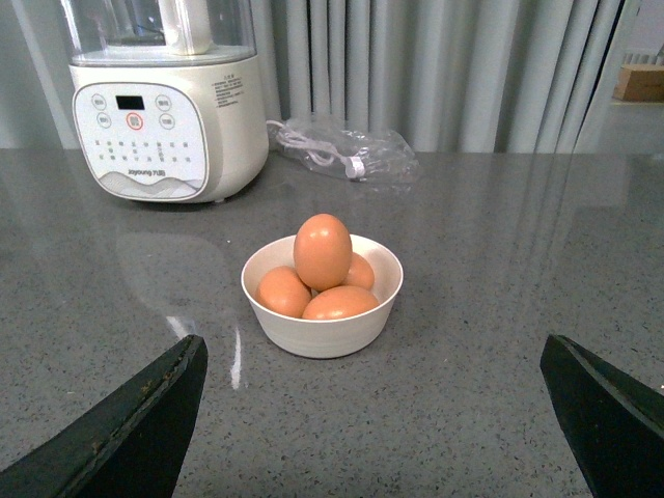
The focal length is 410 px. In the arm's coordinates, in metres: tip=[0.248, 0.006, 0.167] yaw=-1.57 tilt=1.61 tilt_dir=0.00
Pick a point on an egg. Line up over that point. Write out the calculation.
Egg: pixel (324, 246)
Going straight down, the gripper lands: below the image
Gap right in the image ≈ -0.016 m
Gap up in the image ≈ 0.175 m
Image right, in the arm's axes = (cos(yaw), sin(yaw)) = (cos(-1.57), sin(-1.57)) = (0.001, -1.000)
Image up, in the arm's axes = (-sin(yaw), cos(yaw)) = (1.000, 0.001)
Move = gap right * image right + gap up * image up = -0.016 * (0.001, -1.000) + 0.175 * (1.000, 0.001) = (0.175, 0.016) m
Target = tip + move = (0.248, 0.006) + (0.175, 0.016) = (0.423, 0.022) m
Distance to move = sqrt(0.175^2 + 0.016^2) = 0.176 m
Lined up before moving (within 0.02 m)? 0.176 >= 0.02, so no
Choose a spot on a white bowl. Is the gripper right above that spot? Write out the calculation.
White bowl: pixel (305, 337)
Going straight down, the gripper lands: below the image
Gap right in the image ≈ -0.029 m
Gap up in the image ≈ 0.134 m
Image right, in the arm's axes = (cos(yaw), sin(yaw)) = (cos(-1.57), sin(-1.57)) = (0.001, -1.000)
Image up, in the arm's axes = (-sin(yaw), cos(yaw)) = (1.000, 0.001)
Move = gap right * image right + gap up * image up = -0.029 * (0.001, -1.000) + 0.134 * (1.000, 0.001) = (0.134, 0.029) m
Target = tip + move = (0.248, 0.006) + (0.134, 0.029) = (0.382, 0.035) m
Distance to move = sqrt(0.134^2 + 0.029^2) = 0.137 m
Lined up (within 0.02 m)? 0.137 >= 0.02, so no
